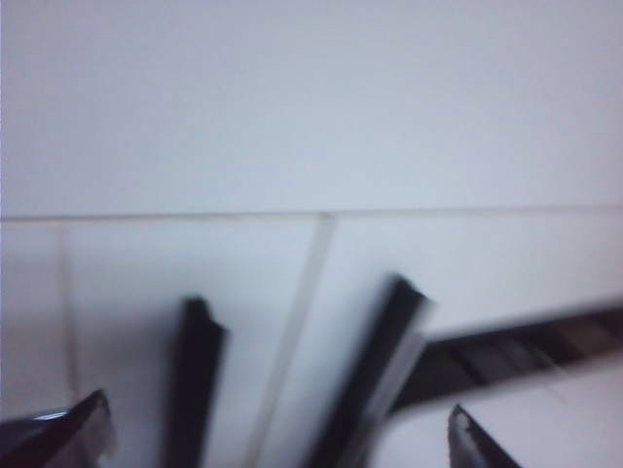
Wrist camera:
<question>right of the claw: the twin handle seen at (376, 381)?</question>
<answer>Yes.</answer>
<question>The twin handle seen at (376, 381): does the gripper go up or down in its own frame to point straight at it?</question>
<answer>It's down.</answer>
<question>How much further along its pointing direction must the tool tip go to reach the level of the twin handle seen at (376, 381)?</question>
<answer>6.0 centimetres more.</answer>
